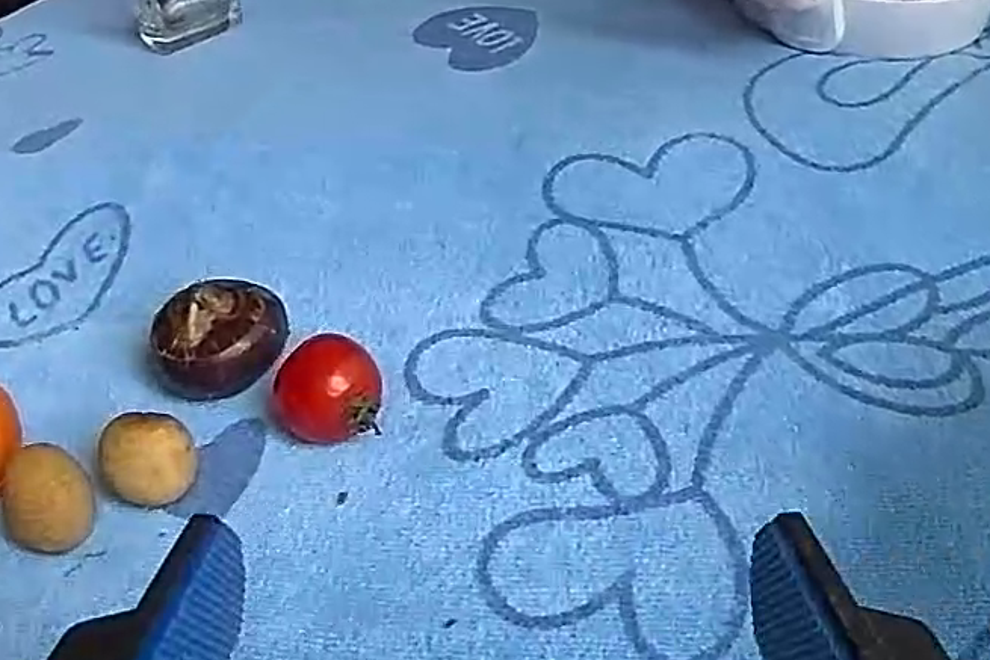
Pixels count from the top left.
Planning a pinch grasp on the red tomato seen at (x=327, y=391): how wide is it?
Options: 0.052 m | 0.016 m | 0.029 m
0.029 m
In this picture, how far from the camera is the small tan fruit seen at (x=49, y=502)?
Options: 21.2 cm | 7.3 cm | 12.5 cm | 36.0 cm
21.2 cm
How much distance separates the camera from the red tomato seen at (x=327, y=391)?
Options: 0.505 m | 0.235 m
0.235 m
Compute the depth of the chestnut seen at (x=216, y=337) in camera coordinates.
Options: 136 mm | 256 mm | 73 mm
256 mm
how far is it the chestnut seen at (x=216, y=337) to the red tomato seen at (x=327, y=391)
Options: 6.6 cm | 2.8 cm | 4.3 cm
4.3 cm
